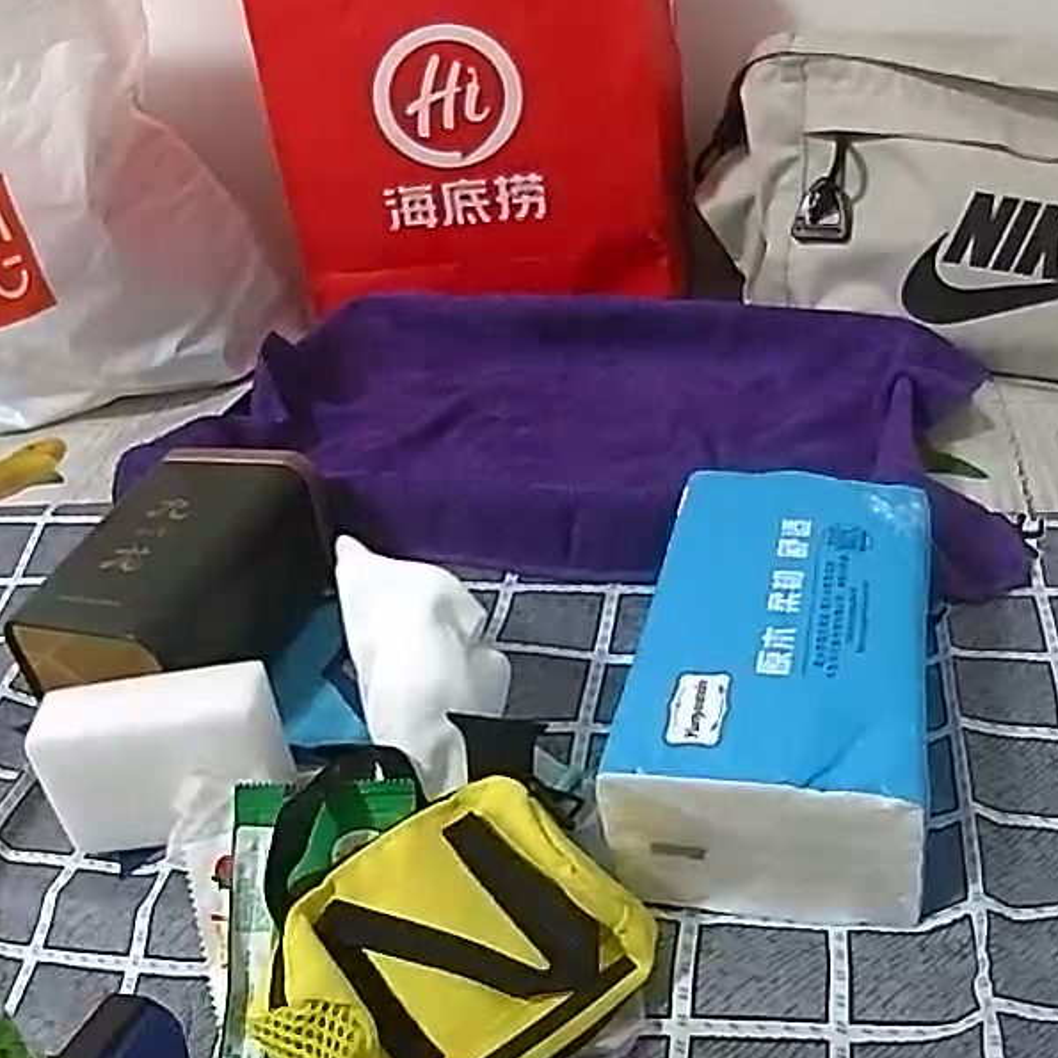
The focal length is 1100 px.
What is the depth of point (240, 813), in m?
0.305
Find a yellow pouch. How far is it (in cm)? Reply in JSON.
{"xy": [461, 948], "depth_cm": 27.6}
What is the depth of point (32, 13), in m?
0.434
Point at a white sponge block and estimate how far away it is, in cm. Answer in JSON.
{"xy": [114, 747], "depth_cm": 31.5}
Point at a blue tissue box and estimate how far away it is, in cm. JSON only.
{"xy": [767, 772], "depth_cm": 28.3}
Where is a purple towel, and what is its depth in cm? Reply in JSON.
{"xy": [530, 434], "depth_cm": 53.1}
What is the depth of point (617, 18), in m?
0.497
